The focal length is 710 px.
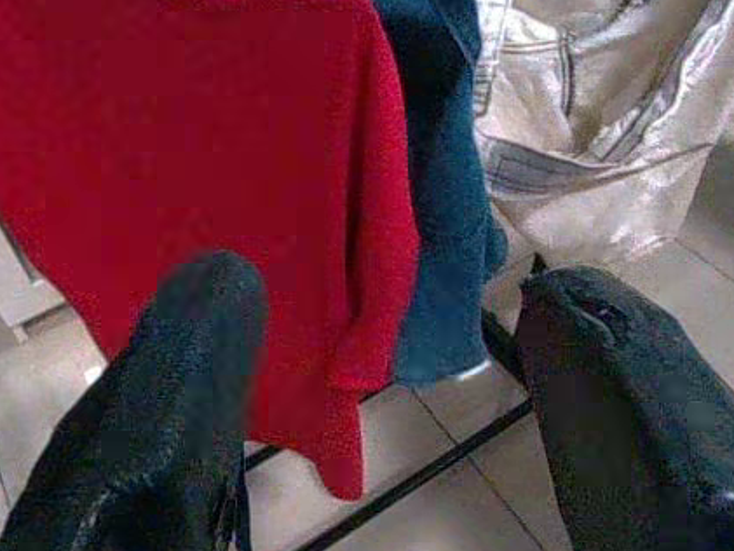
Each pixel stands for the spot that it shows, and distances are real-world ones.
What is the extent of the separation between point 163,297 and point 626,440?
5.2 cm

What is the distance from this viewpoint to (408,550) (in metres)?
0.860

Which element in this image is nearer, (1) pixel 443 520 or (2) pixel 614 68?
(2) pixel 614 68

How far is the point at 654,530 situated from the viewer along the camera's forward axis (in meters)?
0.067

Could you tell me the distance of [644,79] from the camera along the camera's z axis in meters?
0.489

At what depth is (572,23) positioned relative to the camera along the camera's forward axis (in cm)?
49.7

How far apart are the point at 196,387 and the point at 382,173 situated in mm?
257

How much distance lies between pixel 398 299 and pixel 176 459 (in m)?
0.314

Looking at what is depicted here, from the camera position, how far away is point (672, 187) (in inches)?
20.23

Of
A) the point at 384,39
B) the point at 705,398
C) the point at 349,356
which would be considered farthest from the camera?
the point at 349,356

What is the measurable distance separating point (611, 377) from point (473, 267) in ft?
1.077

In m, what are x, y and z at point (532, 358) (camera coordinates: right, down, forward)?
(0.023, 0.011, 0.099)

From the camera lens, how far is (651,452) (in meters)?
0.067

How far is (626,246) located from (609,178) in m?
0.065

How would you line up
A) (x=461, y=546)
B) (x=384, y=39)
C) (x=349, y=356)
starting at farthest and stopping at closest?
(x=461, y=546)
(x=349, y=356)
(x=384, y=39)

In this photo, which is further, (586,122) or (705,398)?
(586,122)

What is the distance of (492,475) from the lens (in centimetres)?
90.7

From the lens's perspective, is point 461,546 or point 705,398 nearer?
point 705,398

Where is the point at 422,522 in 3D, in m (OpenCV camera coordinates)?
(0.067, 0.299, 0.876)

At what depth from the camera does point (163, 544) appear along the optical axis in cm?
6.3

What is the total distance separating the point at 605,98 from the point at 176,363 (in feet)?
1.637

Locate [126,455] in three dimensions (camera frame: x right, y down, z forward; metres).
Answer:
(-0.021, 0.016, 0.061)

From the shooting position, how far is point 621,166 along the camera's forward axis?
1.640 feet
